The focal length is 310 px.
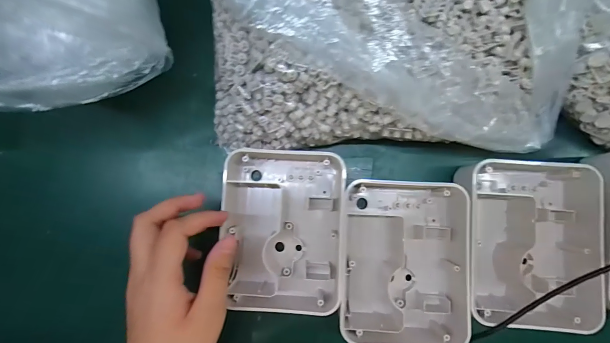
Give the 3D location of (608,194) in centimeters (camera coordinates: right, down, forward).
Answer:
(23.4, 1.8, 24.0)

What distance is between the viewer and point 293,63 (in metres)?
0.225

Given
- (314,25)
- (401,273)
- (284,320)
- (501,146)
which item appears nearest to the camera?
(314,25)

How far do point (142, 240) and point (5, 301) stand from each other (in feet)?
0.873

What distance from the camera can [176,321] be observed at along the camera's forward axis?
192mm

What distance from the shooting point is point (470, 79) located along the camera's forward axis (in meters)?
0.233

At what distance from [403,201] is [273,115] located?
138 mm

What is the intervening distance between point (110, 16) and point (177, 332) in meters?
0.194

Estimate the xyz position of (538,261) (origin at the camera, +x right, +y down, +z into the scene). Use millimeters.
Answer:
(203, 79, 271)

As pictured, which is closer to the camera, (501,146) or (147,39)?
(147,39)

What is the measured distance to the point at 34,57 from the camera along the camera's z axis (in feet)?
0.749

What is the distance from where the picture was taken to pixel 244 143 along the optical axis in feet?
0.927

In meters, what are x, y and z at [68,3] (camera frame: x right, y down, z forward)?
(-0.126, -0.090, 0.167)

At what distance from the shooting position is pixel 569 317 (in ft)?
0.789

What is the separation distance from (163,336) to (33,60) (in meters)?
0.219

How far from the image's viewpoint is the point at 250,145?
0.941 ft

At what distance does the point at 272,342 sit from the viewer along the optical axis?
345mm

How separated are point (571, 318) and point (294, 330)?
0.255 metres

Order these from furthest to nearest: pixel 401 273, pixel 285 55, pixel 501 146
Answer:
pixel 401 273
pixel 501 146
pixel 285 55

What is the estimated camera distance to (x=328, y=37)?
203mm

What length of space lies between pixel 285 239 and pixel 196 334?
0.108m

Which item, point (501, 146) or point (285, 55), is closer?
point (285, 55)

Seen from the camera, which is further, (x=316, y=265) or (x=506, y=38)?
(x=316, y=265)
